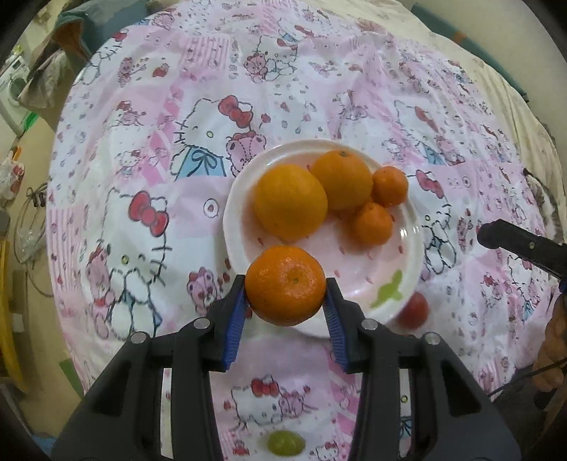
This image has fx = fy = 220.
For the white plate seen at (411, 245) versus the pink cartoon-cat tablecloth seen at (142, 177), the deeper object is the white plate.
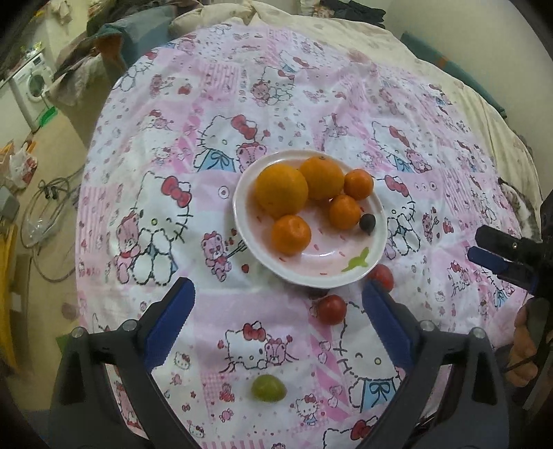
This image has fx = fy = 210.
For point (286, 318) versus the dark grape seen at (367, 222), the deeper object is the dark grape seen at (367, 222).
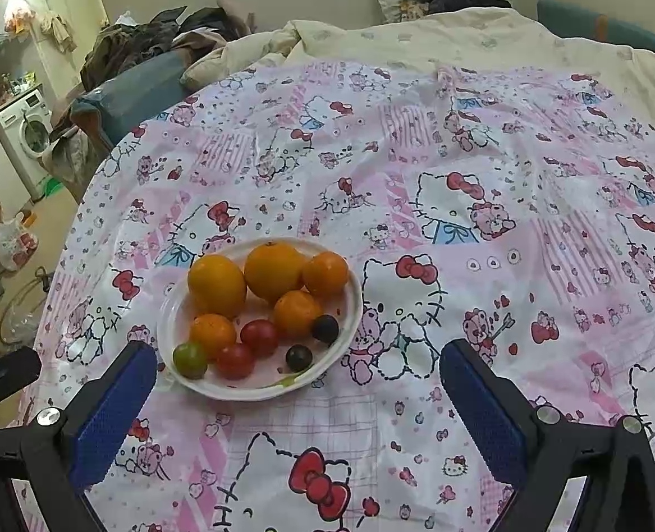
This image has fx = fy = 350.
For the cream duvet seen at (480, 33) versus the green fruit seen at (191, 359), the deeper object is the cream duvet.
